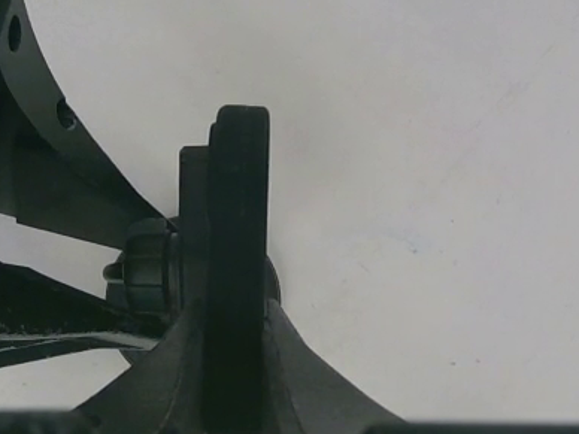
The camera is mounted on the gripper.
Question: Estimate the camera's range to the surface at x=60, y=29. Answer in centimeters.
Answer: 41.1cm

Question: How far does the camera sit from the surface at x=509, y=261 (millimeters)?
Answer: 409mm

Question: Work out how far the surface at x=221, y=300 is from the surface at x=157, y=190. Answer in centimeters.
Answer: 28.4cm

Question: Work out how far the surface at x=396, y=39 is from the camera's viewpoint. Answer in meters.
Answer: 0.440m

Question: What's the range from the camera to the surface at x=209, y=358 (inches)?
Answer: 4.5in

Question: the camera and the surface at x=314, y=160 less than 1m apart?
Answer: yes

